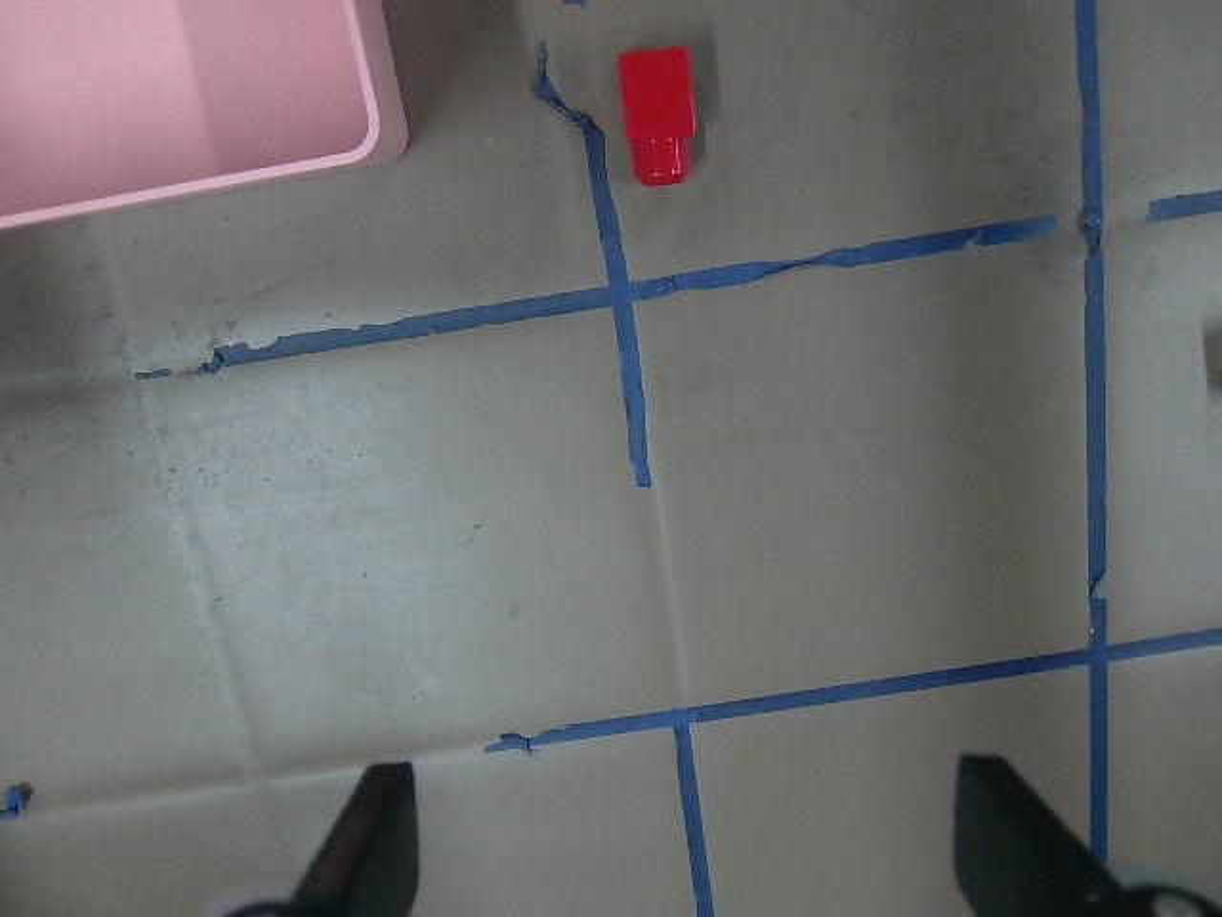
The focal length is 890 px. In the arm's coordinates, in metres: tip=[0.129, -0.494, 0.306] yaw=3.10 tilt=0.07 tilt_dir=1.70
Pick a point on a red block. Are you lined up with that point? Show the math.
Red block: at (659, 113)
Where the gripper would land: (630, 459)
Offset right in the picture ≈ 0.015 m
Offset up in the picture ≈ 0.166 m
Picture right, in the arm's axes = (cos(yaw), sin(yaw)) = (cos(3.10), sin(3.10)) = (-0.999, 0.042)
Picture up, in the arm's axes = (-sin(yaw), cos(yaw)) = (-0.042, -0.999)
Move = offset right × picture right + offset up × picture up = 0.015 × (-0.999, 0.042) + 0.166 × (-0.042, -0.999) = (-0.022, -0.165) m
Goal = tip + move = (0.129, -0.494) + (-0.022, -0.165) = (0.107, -0.659) m
Distance to move = √((-0.022)² + (-0.165)²) = 0.166 m
Lined up (within 0.02 m)? 0.166 ≥ 0.02, so no
